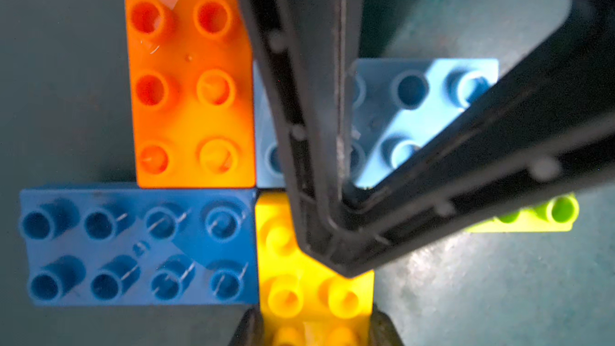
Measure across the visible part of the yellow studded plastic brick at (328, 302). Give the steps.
Physical size: about 3.0 cm
Endpoints: (261, 306), (372, 301)
Size in the image = sqrt((372 - 261)^2 + (306 - 301)^2) = 111 px
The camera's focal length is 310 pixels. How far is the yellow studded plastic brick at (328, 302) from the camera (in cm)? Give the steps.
Depth = focal length * physical size / size in the image = 310 * 3.0 / 111 = 8.4 cm
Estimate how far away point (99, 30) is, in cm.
9.4
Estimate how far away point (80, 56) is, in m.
0.095
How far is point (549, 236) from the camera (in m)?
0.105
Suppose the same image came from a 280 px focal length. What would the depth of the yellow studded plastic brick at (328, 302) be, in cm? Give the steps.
Depth = focal length * physical size / size in the image = 280 * 3.0 / 111 = 7.6 cm
